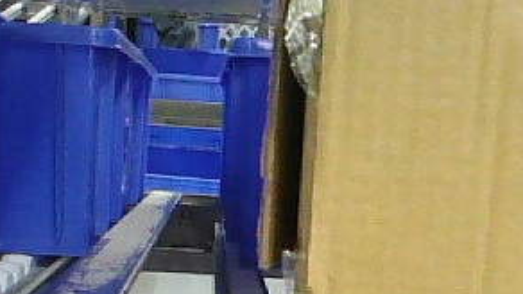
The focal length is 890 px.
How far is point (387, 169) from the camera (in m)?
0.34
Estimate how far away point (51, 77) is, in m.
0.63
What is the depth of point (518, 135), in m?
0.33
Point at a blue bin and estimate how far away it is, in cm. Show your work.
Location: (65, 115)
Edge pixels: (67, 252), (74, 25)
Size in pixels = sqrt((74 - 67)^2 + (252 - 25)^2) = 227 px
Physical size: about 16.7 cm
Distance = focal length * physical size / size in pixels = 890 * 16.7 / 227 = 65.5 cm
